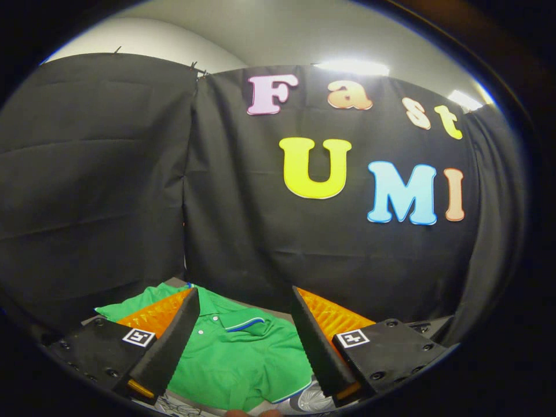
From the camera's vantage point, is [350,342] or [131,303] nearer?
[350,342]

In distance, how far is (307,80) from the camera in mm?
804

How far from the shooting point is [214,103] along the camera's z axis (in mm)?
821

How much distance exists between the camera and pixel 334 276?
81.2 centimetres

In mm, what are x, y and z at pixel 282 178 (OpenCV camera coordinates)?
(22, -157, 847)

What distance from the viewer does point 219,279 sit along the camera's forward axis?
0.872m

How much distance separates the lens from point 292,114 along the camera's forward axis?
832 millimetres

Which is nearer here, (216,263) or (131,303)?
(131,303)

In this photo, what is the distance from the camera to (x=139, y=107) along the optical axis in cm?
55.5

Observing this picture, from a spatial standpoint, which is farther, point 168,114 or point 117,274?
point 168,114

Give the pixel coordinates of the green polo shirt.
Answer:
(234, 359)

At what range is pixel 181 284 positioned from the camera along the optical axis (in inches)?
15.72

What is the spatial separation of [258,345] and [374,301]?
81.1cm

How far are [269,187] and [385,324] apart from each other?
31.75 inches

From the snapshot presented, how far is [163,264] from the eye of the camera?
0.728m

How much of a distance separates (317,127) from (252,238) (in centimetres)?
68.2

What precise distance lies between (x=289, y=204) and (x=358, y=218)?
0.323m

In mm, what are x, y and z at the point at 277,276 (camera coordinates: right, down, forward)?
(3, 374, 861)
